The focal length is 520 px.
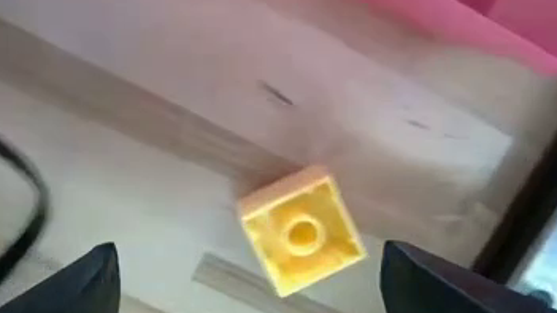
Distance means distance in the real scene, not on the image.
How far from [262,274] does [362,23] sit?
3.77 inches

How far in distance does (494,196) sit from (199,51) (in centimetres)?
12.1

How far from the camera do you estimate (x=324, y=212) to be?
17.1cm

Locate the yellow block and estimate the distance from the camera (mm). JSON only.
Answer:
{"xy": [300, 232], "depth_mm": 173}

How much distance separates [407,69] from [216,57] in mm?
66

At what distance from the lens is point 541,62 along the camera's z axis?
12.8 centimetres

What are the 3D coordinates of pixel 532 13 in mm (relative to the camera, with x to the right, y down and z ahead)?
(84, -47, 186)

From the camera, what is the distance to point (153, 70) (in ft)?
0.57

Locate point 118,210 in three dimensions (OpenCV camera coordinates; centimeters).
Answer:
(-5.8, 1.9, 17.9)

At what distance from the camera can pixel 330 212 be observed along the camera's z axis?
17.1cm

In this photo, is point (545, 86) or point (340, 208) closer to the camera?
point (340, 208)

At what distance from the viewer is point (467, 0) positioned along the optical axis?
184 millimetres

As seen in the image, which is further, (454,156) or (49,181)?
(454,156)

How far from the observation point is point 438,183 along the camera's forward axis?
19.7 centimetres

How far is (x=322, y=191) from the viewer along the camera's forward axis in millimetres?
169

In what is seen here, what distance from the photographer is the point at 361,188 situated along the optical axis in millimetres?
192

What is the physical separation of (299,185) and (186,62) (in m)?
0.06
